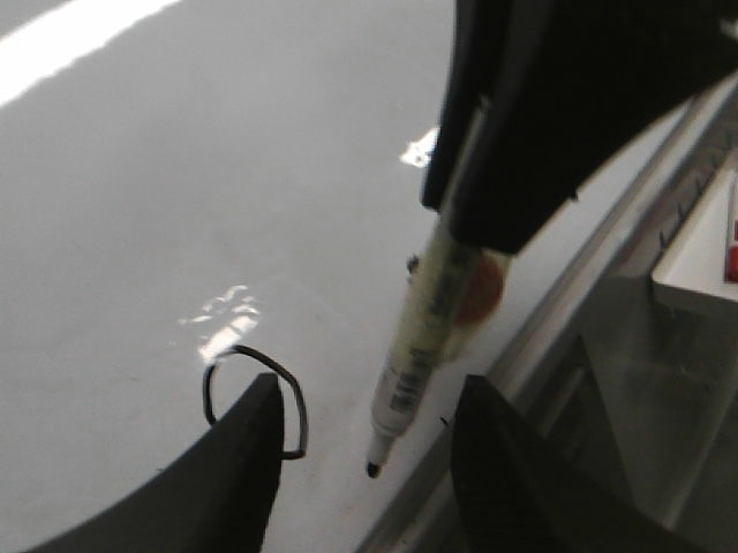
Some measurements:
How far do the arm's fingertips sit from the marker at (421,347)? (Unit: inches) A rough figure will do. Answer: 2 in, roughly.
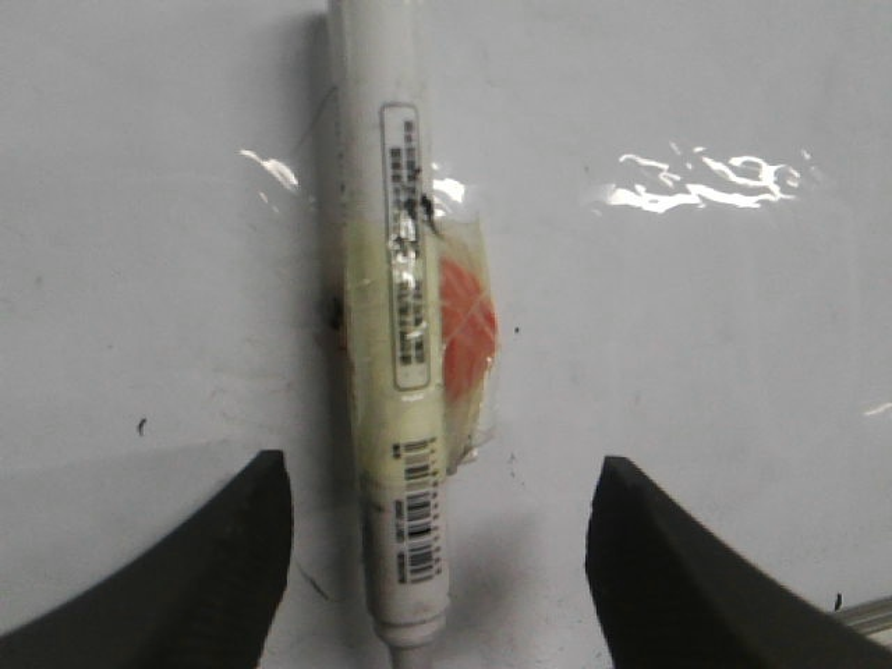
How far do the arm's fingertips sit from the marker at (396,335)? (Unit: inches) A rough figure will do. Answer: 1 in, roughly.
